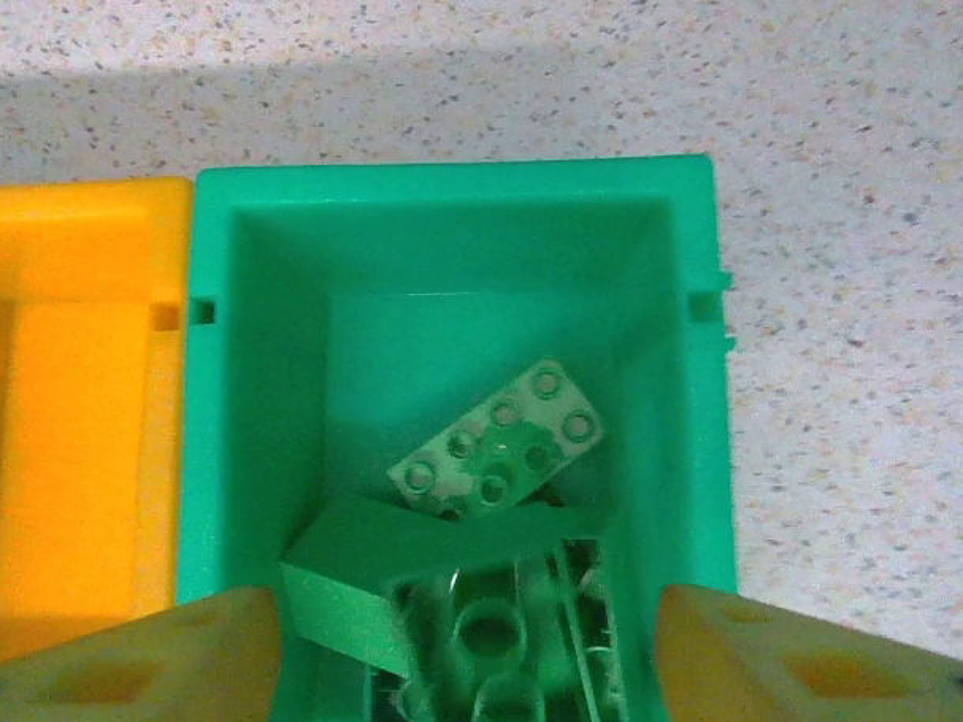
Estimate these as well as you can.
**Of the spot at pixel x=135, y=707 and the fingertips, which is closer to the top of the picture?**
The fingertips.

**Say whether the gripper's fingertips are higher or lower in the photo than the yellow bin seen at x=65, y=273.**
Lower.

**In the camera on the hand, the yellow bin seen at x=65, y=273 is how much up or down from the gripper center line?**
Up: 0.8 inches.

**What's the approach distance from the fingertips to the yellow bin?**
About 4.6 inches.

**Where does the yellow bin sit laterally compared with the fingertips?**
Left: 4.8 inches.

